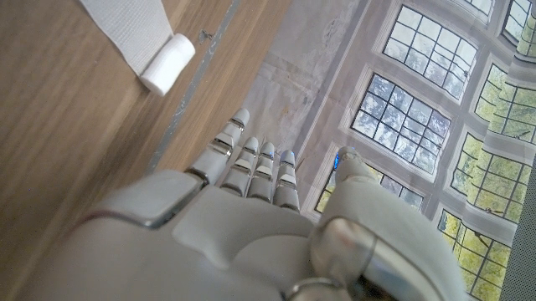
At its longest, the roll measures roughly 57 millimetres.
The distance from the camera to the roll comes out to 167 millimetres.
